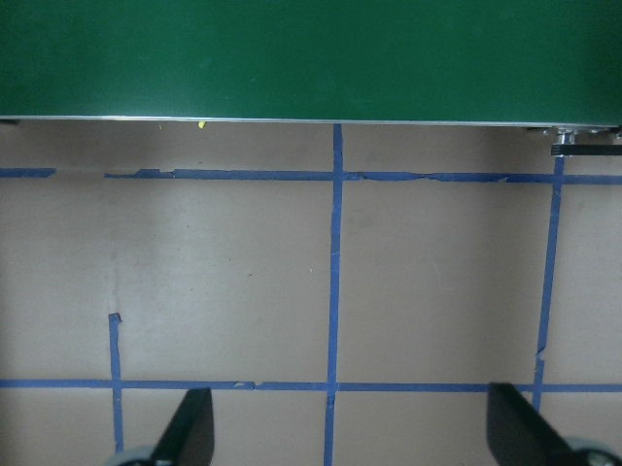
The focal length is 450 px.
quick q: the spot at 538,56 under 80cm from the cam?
Yes

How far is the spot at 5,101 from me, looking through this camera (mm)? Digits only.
398

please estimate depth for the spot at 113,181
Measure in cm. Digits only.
48.3

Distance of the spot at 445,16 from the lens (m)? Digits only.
0.395

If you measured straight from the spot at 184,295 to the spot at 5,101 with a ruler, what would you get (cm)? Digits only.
25.1

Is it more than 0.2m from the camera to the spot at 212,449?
No

